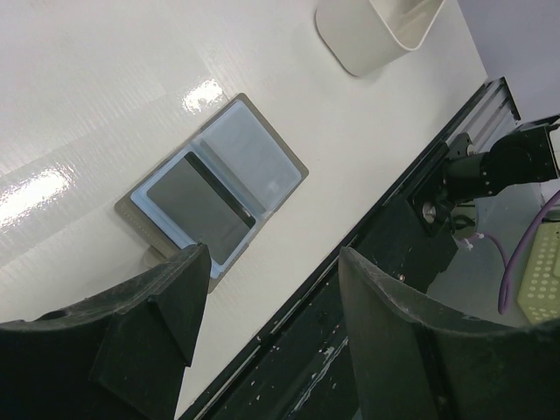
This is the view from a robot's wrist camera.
If you stretched a string from point (x=451, y=242) straight to point (x=375, y=340), how long would it be? -> 0.471 m
How much further from the lens than point (x=375, y=340) is point (x=18, y=300)? -> 0.131 m
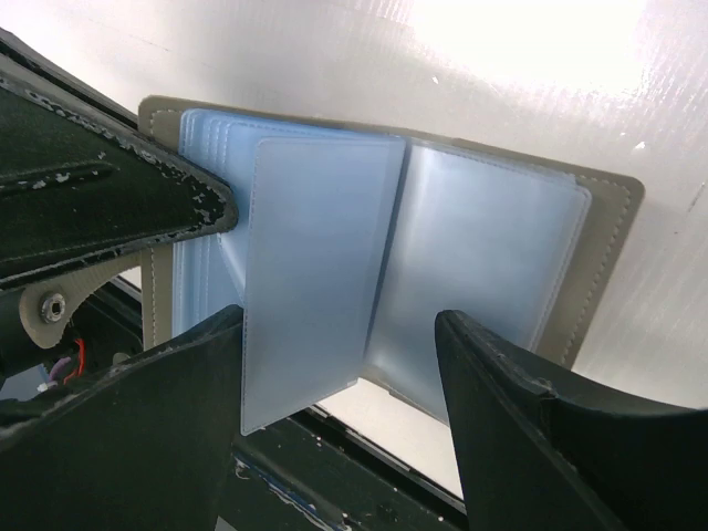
If you stretched a string from point (x=490, y=125) straight to point (x=280, y=314), how long would it be? -> 0.125 m
How much further from the lens than point (x=217, y=467) is point (x=490, y=125)? -> 0.077 m
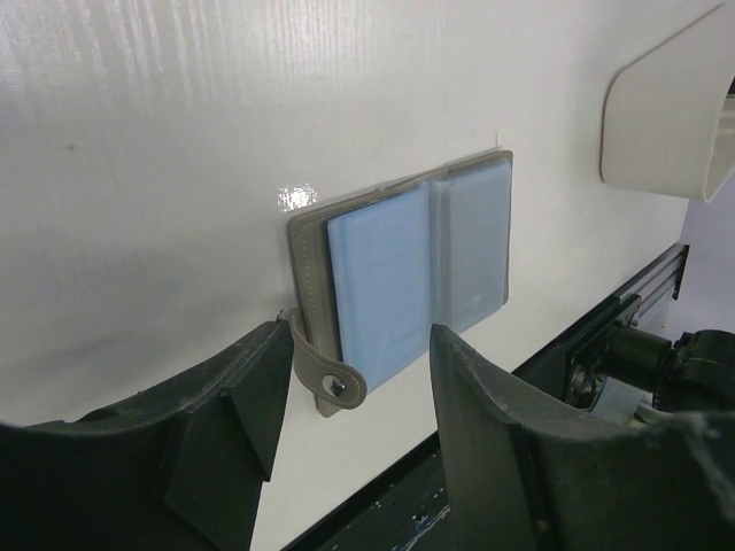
If you stretched a string from point (x=371, y=418) straight to point (x=200, y=335), how long would it be? -> 0.123 m
How much further from the lens than point (x=198, y=144) is point (x=339, y=206)? -> 0.045 m
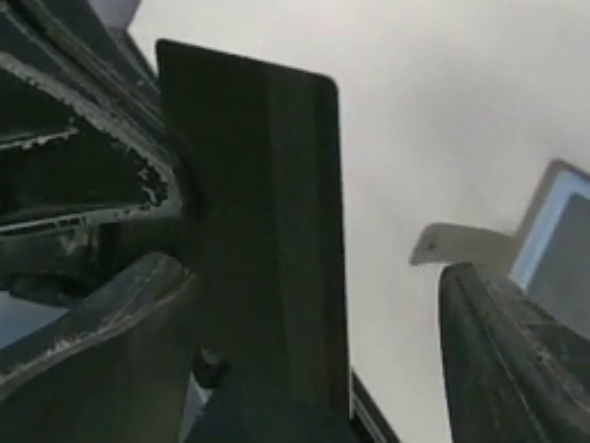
If you stretched a string from point (x=207, y=71) straight to point (x=457, y=278), how long would it be? -> 0.085 m
How much further from the lens than point (x=457, y=278) is point (x=509, y=44)? -> 0.293 m
